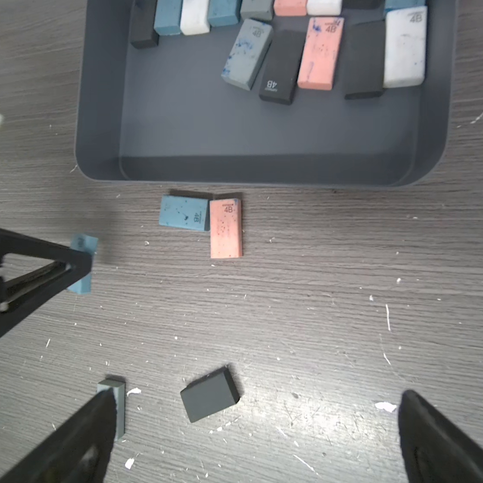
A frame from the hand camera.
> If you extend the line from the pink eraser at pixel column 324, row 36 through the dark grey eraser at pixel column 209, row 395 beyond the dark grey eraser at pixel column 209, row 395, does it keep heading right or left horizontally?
left
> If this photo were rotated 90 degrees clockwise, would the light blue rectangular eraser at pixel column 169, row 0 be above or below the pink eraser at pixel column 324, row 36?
above
